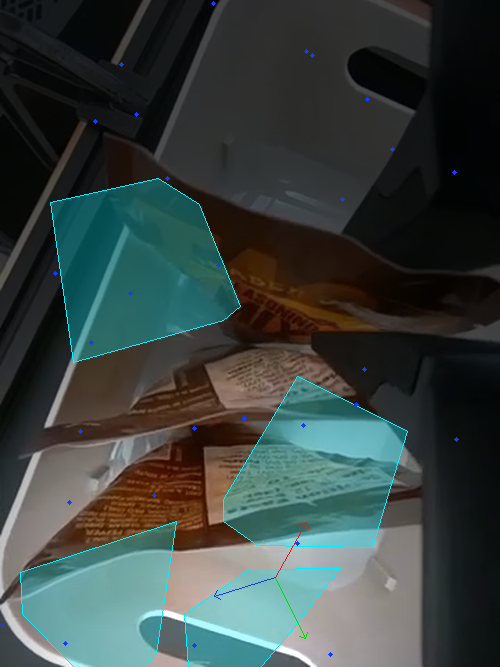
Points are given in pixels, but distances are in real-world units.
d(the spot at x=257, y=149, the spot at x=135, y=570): 17.7 cm
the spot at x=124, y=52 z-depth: 18.5 cm
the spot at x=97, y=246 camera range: 19.1 cm
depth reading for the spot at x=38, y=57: 16.7 cm
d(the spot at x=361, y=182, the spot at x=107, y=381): 14.6 cm
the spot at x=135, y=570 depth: 15.0 cm
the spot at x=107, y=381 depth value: 14.2 cm
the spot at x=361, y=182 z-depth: 21.1 cm
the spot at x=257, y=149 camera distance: 20.4 cm
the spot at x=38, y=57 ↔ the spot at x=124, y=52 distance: 3.4 cm
